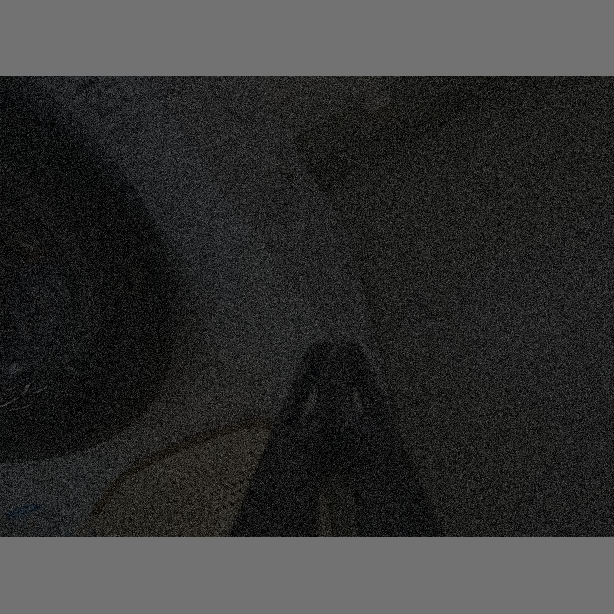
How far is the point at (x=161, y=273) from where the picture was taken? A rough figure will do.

About 39 cm.

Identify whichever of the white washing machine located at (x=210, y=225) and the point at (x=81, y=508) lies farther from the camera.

The point at (x=81, y=508).

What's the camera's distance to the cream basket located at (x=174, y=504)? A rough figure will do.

About 63 cm.

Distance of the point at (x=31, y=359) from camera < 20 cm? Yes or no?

No.

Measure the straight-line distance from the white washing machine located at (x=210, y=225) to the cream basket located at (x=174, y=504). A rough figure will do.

About 43 cm.

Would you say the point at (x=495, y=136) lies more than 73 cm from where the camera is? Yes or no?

Yes.

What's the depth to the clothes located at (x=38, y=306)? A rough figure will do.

About 55 cm.

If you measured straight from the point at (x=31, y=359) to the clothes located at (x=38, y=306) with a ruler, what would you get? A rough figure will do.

About 7 cm.

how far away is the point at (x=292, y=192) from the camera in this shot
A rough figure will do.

About 62 cm.

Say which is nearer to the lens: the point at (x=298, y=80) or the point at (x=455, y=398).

The point at (x=455, y=398).

